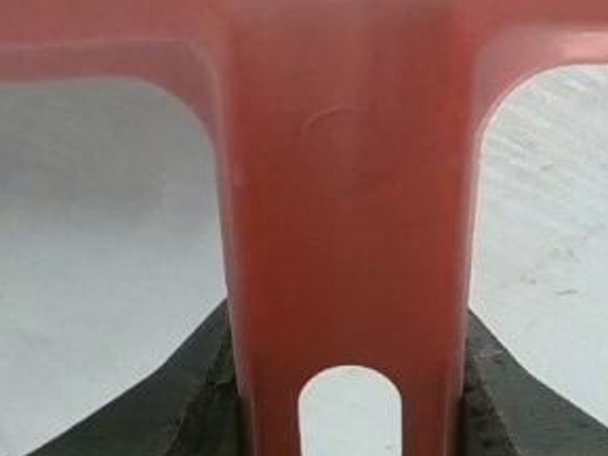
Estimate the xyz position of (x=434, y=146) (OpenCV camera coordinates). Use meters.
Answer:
(0.014, -0.009, 0.094)

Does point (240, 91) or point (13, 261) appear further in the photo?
point (13, 261)

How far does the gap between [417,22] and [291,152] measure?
0.019 m

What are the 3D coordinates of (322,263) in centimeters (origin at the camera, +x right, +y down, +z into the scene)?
(0.2, 0.4, 10.1)

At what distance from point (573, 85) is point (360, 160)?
76 mm

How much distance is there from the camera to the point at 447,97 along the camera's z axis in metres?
0.092

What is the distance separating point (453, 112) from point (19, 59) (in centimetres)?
4.7

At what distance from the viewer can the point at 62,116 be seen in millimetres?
145

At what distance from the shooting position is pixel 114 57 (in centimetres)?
9.8

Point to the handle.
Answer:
(350, 408)

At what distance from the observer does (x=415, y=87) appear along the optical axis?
0.092m

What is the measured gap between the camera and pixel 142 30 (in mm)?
97

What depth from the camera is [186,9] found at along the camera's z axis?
3.80 inches

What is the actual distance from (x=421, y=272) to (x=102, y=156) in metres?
0.071

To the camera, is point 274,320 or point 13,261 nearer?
point 274,320

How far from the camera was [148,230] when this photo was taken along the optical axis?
16.7cm

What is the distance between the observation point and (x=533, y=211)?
180 mm
